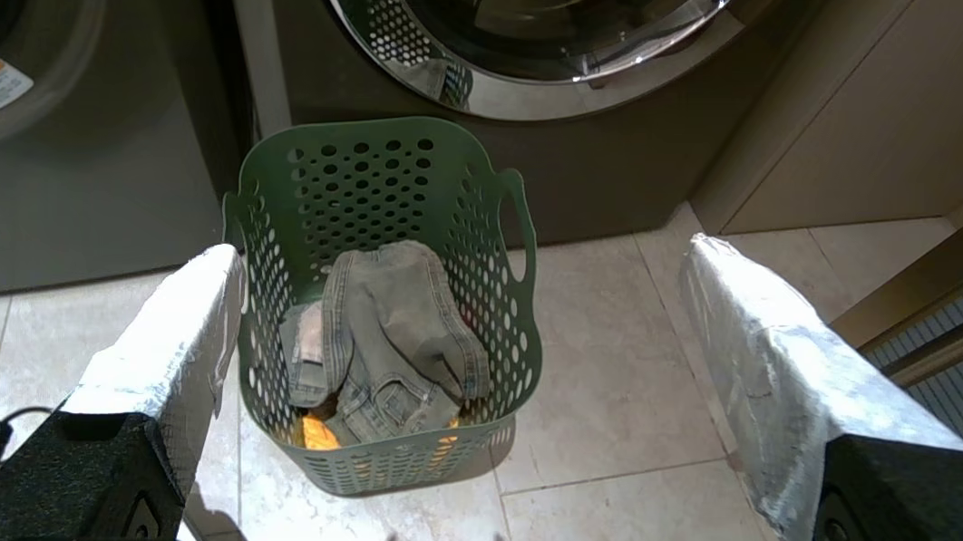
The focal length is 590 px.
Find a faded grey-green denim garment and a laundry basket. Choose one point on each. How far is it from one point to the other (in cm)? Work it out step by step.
Faded grey-green denim garment: at (406, 362), depth: about 74.0 cm
Laundry basket: at (362, 185), depth: about 78.2 cm
Difference in the image plane: about 23.6 cm
Depth difference = 78.2 - 74.0 = 4.2 cm
Straight-line distance = sqrt(difference in the image plane^2 + depth difference^2) = sqrt(23.6^2 + 4.2^2) = 24.0 cm
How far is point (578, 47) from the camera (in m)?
0.681
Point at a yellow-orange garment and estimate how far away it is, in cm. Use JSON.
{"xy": [317, 434], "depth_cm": 77.2}
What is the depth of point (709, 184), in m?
1.023
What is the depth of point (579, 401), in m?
0.871
